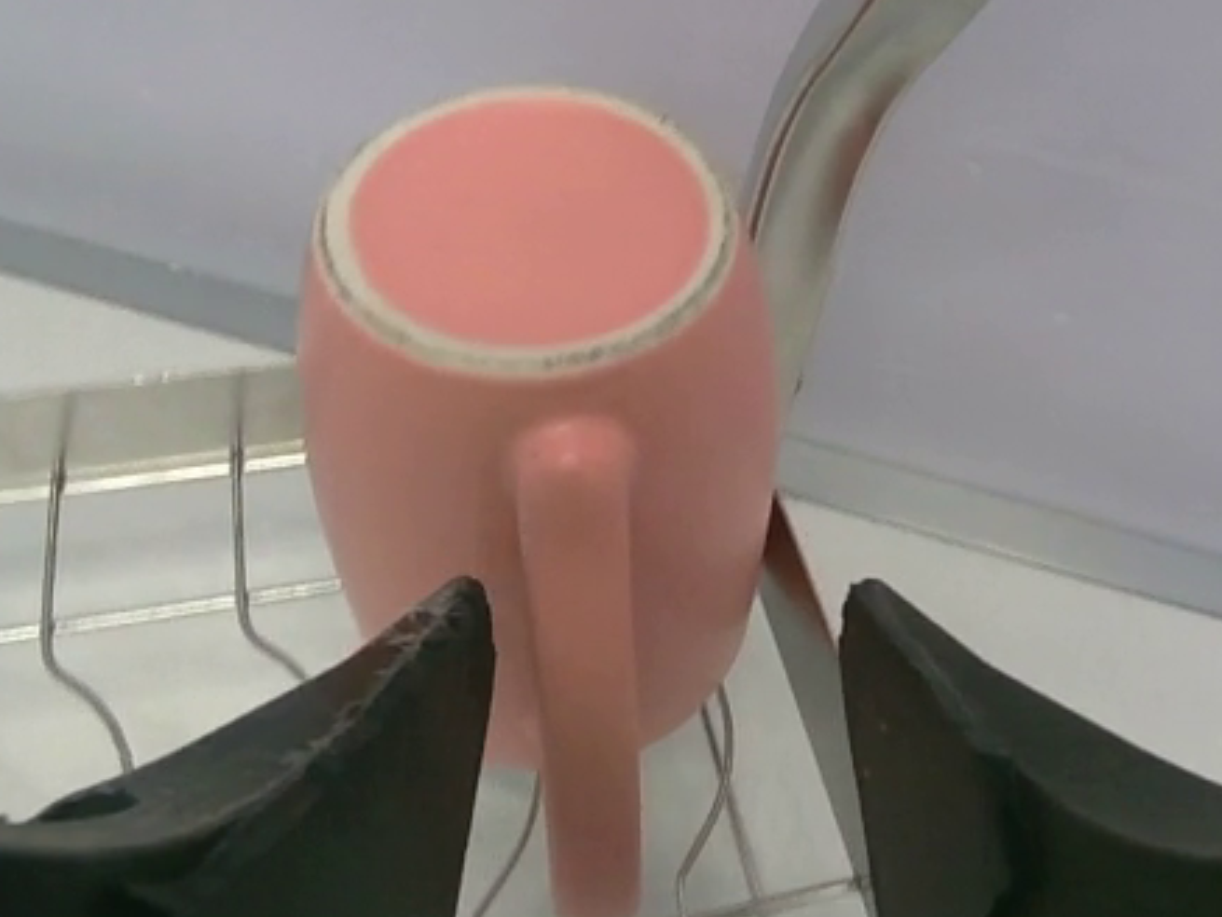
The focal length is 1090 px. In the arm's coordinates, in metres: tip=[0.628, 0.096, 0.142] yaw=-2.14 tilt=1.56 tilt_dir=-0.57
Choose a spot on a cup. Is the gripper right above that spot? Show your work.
Cup: pixel (521, 227)
Where the gripper would land: (628, 890)
Offset right in the image ≈ -0.020 m
Offset up in the image ≈ 0.023 m
Image right, in the arm's axes = (cos(yaw), sin(yaw)) = (cos(-2.14), sin(-2.14)) = (-0.539, -0.842)
Image up, in the arm's axes = (-sin(yaw), cos(yaw)) = (0.842, -0.539)
Move = offset right × image right + offset up × image up = -0.020 × (-0.539, -0.842) + 0.023 × (0.842, -0.539) = (0.030, 0.004) m
Target = tip + move = (0.628, 0.096) + (0.030, 0.004) = (0.658, 0.100) m
Distance to move = √(0.030² + 0.004²) = 0.030 m
Lined up (within 0.02 m)? 0.030 ≥ 0.02, so no
